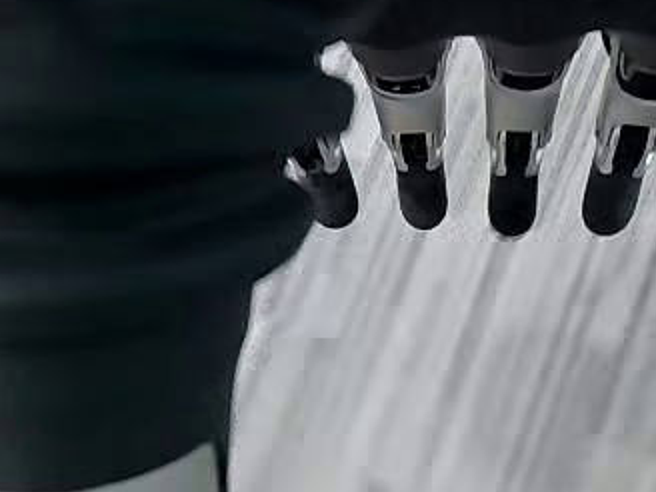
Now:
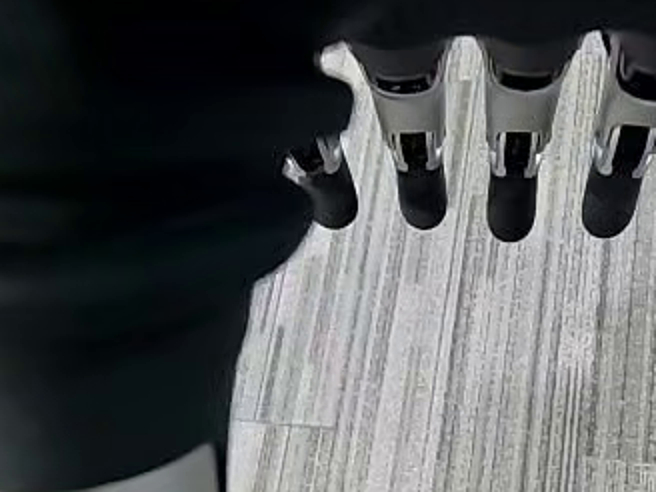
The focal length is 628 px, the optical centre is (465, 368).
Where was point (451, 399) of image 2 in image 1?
[458, 341]
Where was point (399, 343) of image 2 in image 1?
[416, 267]
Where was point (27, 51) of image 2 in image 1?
on the gripper
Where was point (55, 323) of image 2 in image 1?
on the gripper
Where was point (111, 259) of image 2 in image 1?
on the gripper
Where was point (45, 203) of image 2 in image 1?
on the gripper
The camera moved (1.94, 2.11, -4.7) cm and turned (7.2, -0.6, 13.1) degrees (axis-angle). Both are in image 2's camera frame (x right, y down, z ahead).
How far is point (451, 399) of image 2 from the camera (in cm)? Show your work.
In image 1: (458, 341)
Lens distortion: small
Corrected for the turn = (458, 341) rotated by (-7.2, 0.6, -13.1) degrees = (468, 421)
Shift in y = 421 - 399 = 22 px
Pixels from centre = 421 - 368 = 53 px
Depth = (focal length * move down - pixels from centre * move ahead) / shift = (628 * 2.11 - 53 * (-4.7)) / 22 = (1325.08 - (-249.1)) / 22 = 1574.18 / 22 = 71.6 cm
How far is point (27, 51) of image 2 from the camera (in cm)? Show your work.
In image 1: it moves with the camera, so can't triangulate
Depth by eye ~ 5.1 cm
